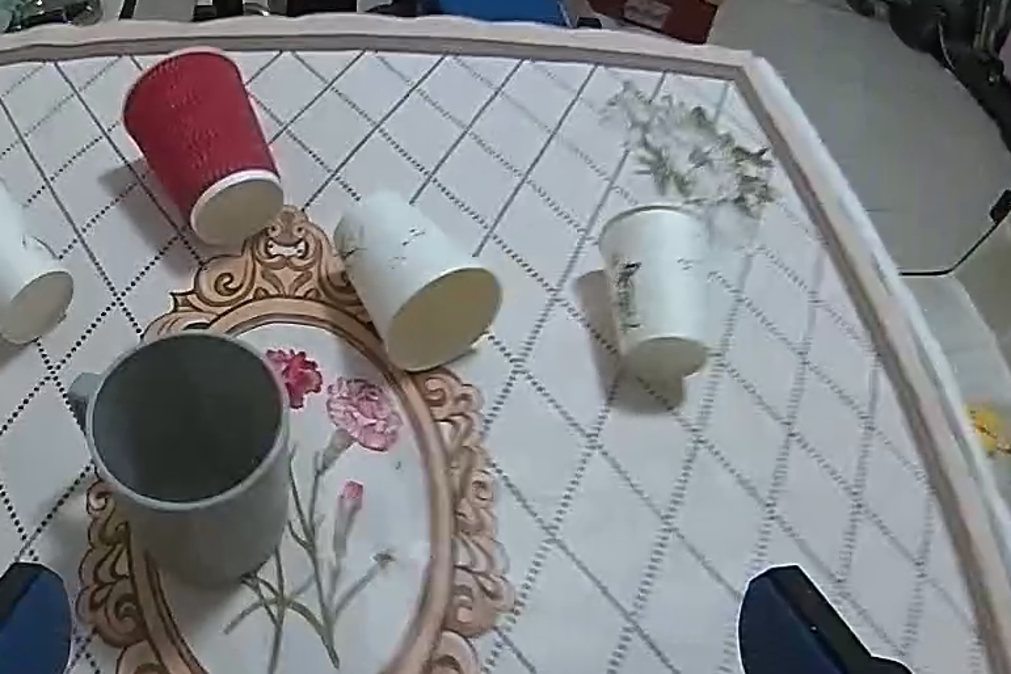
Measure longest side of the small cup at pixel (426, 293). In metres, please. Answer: About 0.105 metres.
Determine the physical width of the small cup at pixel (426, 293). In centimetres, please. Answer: About 6.1 centimetres.
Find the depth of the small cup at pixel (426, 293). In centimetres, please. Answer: About 42.0 centimetres.
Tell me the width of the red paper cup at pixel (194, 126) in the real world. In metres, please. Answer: About 0.072 metres.
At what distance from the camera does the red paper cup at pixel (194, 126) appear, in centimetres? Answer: About 47.4 centimetres.
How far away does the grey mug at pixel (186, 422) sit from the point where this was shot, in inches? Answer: About 14.1 inches.
